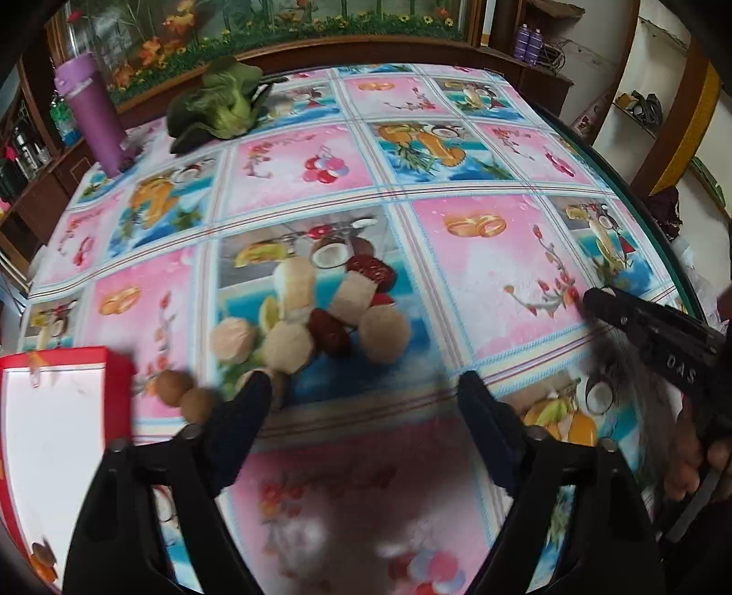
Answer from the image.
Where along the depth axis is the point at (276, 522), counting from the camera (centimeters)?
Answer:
around 10.3 cm
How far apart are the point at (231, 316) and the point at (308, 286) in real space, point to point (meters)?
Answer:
around 0.051 m
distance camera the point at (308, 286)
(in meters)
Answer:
around 0.168 m
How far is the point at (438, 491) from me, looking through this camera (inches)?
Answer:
around 4.4 in
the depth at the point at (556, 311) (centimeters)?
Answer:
around 16.1 cm
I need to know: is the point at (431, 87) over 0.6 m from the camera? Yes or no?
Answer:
no
